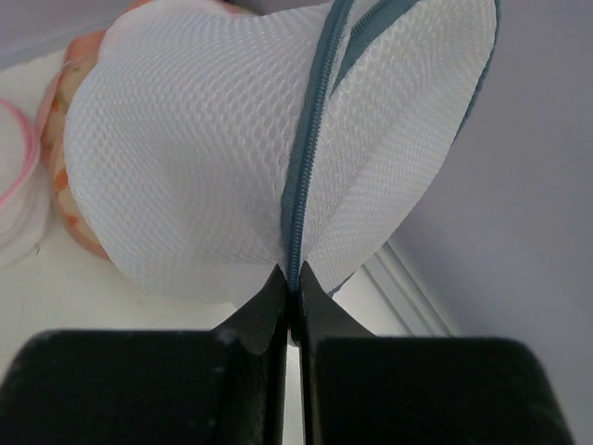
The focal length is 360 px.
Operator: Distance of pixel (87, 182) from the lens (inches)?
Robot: 6.2 in
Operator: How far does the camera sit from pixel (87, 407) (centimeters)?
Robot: 2.9 cm
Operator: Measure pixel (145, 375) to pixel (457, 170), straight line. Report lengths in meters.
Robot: 0.405 m
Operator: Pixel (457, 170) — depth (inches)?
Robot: 15.2 in
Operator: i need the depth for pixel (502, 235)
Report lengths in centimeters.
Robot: 38.7 cm
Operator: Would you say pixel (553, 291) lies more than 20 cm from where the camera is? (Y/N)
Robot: Y
